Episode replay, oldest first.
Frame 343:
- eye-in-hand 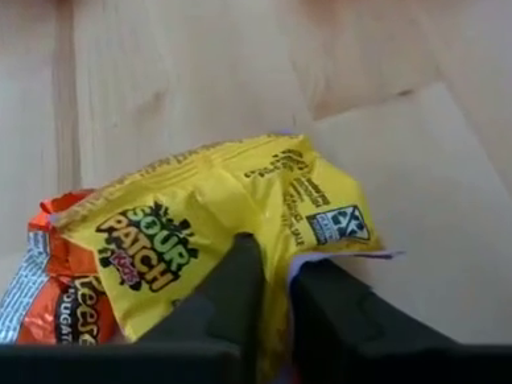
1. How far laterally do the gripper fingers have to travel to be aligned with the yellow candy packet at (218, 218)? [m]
About 0.013 m to the left, I think.
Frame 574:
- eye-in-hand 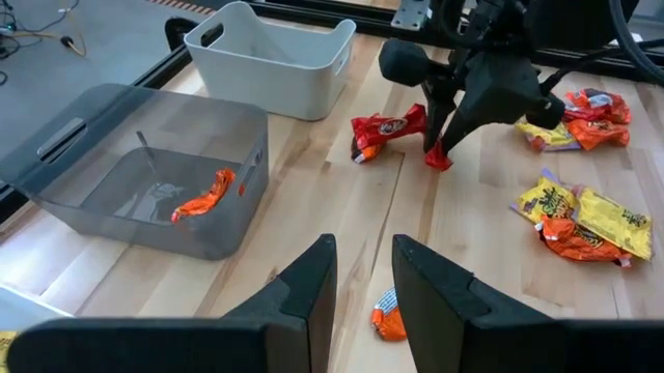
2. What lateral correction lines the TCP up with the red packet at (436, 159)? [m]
Roughly 0.102 m to the right.
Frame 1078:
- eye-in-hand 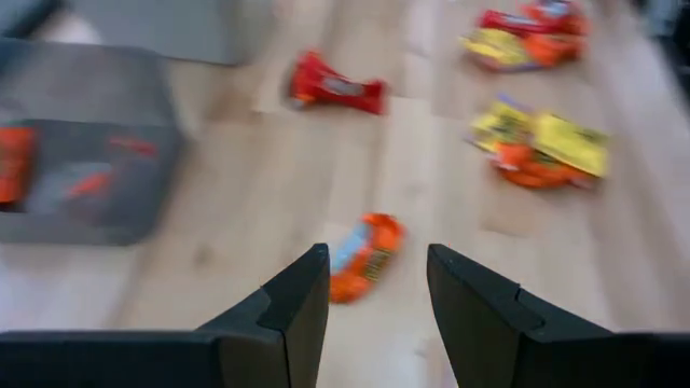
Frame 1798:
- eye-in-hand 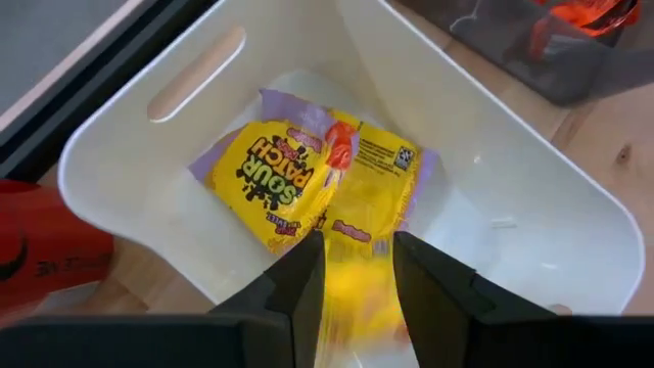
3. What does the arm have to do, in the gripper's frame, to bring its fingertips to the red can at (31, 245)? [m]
It's 0.121 m to the left, 0.006 m down and 0.010 m forward.
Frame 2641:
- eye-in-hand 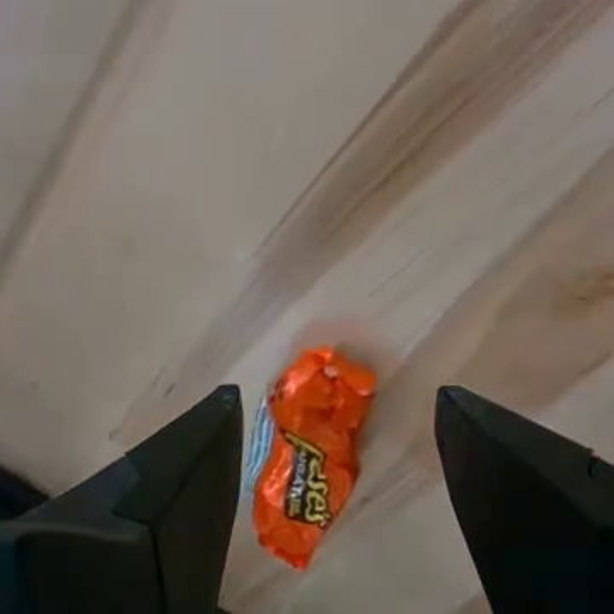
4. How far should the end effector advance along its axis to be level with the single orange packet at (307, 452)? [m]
The single orange packet at (307, 452): 0.030 m.
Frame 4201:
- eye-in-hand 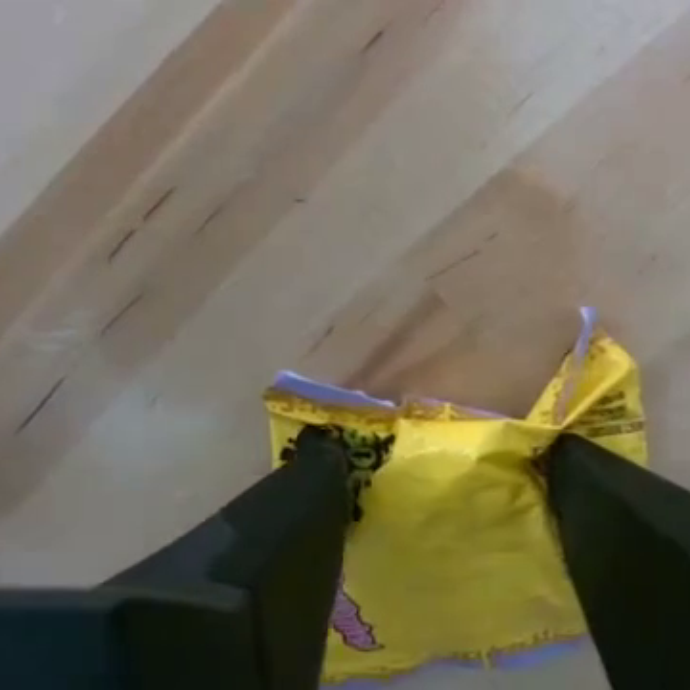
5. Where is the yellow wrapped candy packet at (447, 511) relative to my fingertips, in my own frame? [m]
Head 0.001 m to the left, 0.004 m down and 0.010 m back.
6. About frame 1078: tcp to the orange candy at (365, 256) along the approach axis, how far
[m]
0.128 m or so.
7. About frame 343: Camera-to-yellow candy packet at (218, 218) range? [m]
0.103 m, roughly.
